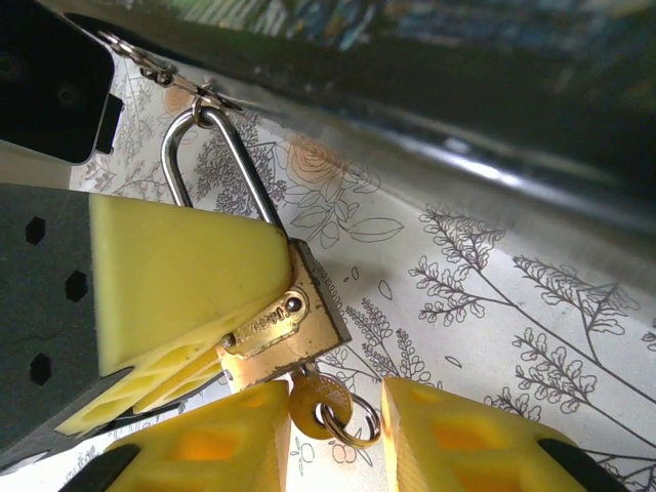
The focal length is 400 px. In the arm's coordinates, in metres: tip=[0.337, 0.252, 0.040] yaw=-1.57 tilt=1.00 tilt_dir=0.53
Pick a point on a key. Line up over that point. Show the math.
Key: pixel (316, 398)
Going straight down, the gripper lands at: (336, 398)
Offset right in the image ≈ 0.000 m
Offset up in the image ≈ 0.000 m
Image right, in the arm's axes = (cos(yaw), sin(yaw)) = (cos(-1.57), sin(-1.57)) = (0.001, -1.000)
Image up, in the arm's axes = (-sin(yaw), cos(yaw)) = (1.000, 0.001)
Move = offset right × image right + offset up × image up = 0.000 × (0.001, -1.000) + 0.000 × (1.000, 0.001) = (0.000, 0.000) m
Goal = tip + move = (0.337, 0.252) + (0.000, 0.000) = (0.337, 0.252) m
Distance to move = √(0.000² + 0.000²) = 0.000 m
Lined up to begin with (within 0.02 m)? 0.000 < 0.02, so yes
